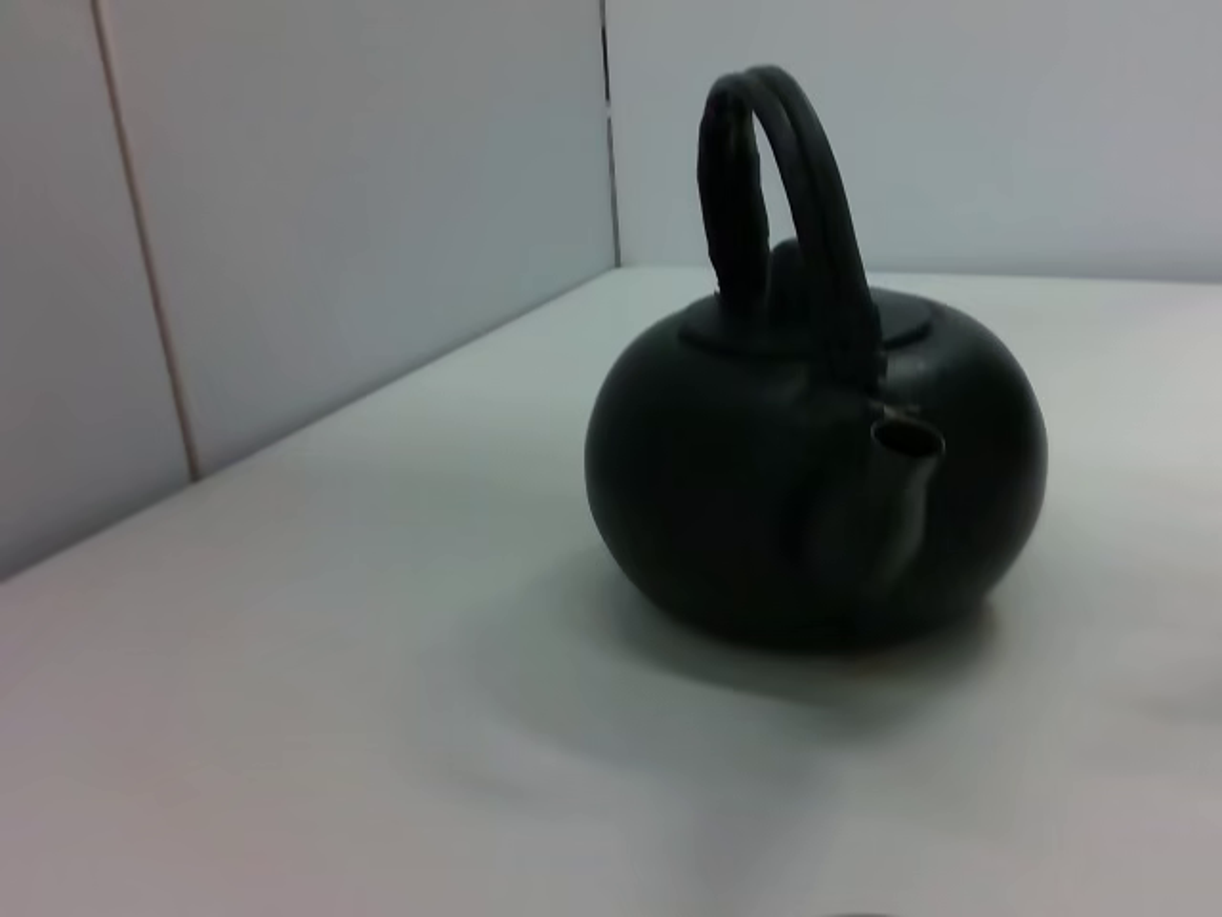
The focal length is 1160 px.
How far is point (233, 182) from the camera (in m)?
0.50
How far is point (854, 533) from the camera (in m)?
0.28
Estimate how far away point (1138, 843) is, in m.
0.26
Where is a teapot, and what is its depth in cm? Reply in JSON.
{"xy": [821, 480], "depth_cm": 28.8}
